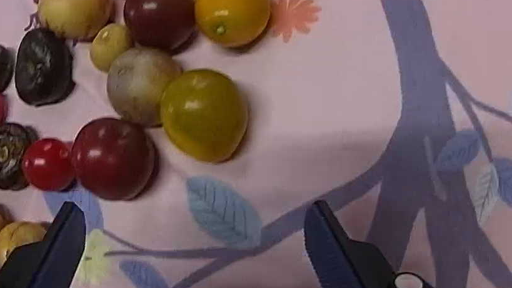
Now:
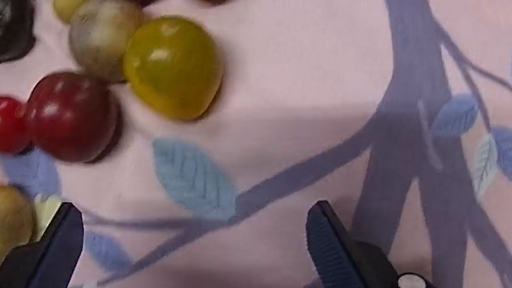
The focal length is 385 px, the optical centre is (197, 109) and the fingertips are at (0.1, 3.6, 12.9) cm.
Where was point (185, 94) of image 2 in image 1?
[216, 141]
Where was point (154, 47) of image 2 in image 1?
[187, 99]
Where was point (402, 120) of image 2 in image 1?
[410, 156]
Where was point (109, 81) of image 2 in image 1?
[146, 125]
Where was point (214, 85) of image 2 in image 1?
[240, 129]
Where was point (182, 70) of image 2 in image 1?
[212, 119]
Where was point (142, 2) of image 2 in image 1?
[173, 51]
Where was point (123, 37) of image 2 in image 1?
[158, 89]
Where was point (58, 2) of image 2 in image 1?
[95, 52]
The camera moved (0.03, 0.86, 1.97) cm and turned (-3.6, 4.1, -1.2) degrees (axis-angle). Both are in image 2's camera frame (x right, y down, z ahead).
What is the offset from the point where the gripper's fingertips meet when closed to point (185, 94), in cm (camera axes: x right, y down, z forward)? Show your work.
In image 1: (216, 141)
Lens distortion: small
Corrected for the turn = (216, 141) rotated by (3.6, -4.1, 1.2) degrees = (188, 117)
Shift in y = 117 - 94 = 23 px
Pixels from centre = 117 - 109 = 8 px
Depth = (focal length × move down - pixels from centre × move ahead) / shift = (385 × 0.86 - 8 × 1.97) / 23 = (331.1 - 15.76) / 23 = 315.34 / 23 = 13.7 cm
Right of the camera = (x - centre x) × depth / focal length = (185 - 197) × 13.7 / 385 = -0.4 cm
Down from the camera = (y - centre y) × depth / focal length = (94 - 109) × 13.7 / 385 = -0.5 cm
Offset = (right, down, depth) - fingertips = (-0.4, -0.5, 13.7) - (0.1, 3.6, 12.9) = (-0.5, -4.1, 0.8) cm
Would closing now pinch that exact spot? no
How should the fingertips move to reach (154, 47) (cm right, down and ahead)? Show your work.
In image 1: (187, 99)
Lens distortion: small
Corrected for the turn = (187, 99) rotated by (3.6, -4.1, 1.2) degrees = (160, 74)
Shift in y = 74 - 47 = 27 px
Pixels from centre = 74 - 109 = -35 px
Depth = (focal length × move down - pixels from centre × move ahead) / shift = (385 × 0.86 - (-35) × 1.97) / 27 = (331.1 - (-68.95)) / 27 = 400.05 / 27 = 14.8 cm
Right of the camera = (x - centre x) × depth / focal length = (154 - 197) × 14.8 / 385 = -1.7 cm
Down from the camera = (y - centre y) × depth / focal length = (47 - 109) × 14.8 / 385 = -2.4 cm
Offset = (right, down, depth) - fingertips = (-1.7, -2.4, 14.8) - (0.1, 3.6, 12.9) = (-1.8, -6.0, 1.9) cm
Would closing now pinch that exact spot? no
